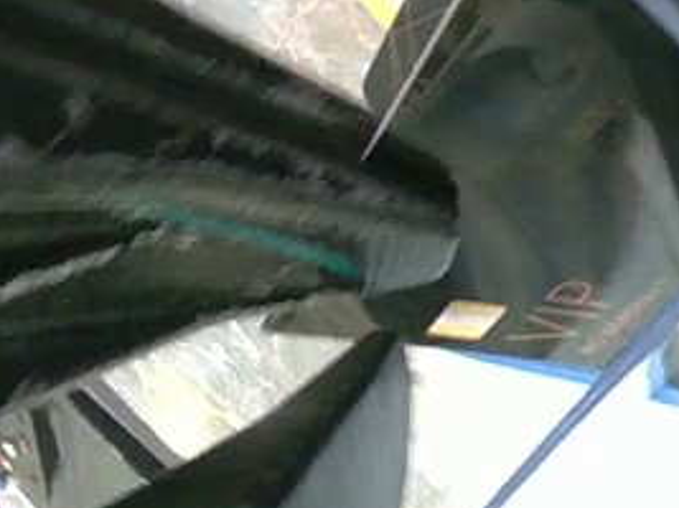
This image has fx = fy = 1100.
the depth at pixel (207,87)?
4.0 inches.
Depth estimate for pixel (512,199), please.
5.0 inches.
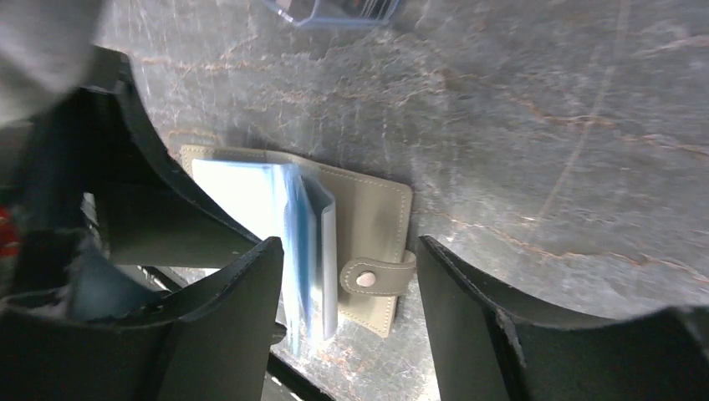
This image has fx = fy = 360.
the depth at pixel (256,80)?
8.8 inches.
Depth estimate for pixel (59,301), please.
2.6 inches.
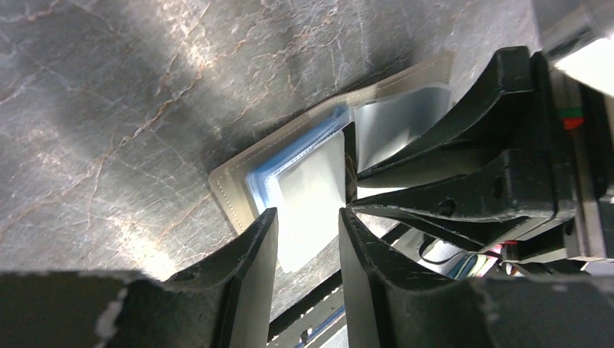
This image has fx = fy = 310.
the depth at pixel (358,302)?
3.4 inches.
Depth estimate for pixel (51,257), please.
4.8 inches.
